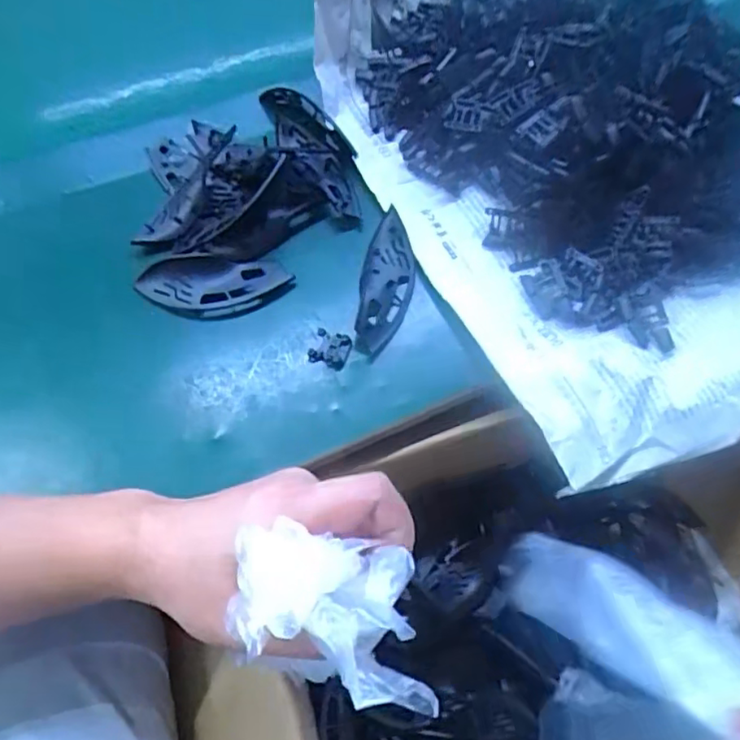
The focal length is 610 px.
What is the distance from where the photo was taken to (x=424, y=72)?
0.481m

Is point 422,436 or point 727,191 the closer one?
point 422,436

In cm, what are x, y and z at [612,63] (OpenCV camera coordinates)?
(18.1, -22.9, 45.2)

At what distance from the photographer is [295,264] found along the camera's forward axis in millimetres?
416

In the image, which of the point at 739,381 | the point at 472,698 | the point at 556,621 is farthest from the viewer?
the point at 472,698

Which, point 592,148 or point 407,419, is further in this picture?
point 592,148

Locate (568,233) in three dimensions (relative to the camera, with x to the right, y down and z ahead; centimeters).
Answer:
(13.8, -9.4, 42.0)

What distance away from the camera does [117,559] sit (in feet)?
0.952

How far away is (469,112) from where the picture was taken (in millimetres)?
449

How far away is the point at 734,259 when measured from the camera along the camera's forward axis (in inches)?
16.39

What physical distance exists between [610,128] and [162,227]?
1.060 ft

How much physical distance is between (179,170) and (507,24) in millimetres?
282

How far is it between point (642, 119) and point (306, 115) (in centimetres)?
24.4

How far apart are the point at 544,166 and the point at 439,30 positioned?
0.175m

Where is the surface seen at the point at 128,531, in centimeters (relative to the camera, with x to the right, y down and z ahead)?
(-11.8, 7.9, 29.5)

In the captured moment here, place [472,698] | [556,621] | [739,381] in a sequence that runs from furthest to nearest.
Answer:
[472,698]
[739,381]
[556,621]

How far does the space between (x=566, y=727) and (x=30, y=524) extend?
298 millimetres

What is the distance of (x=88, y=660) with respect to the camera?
1.194 feet

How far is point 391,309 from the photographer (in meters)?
0.406

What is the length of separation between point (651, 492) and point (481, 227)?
26.6 centimetres

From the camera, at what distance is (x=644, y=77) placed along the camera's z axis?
0.442 meters

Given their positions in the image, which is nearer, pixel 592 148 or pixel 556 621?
pixel 556 621

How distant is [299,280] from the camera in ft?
1.366
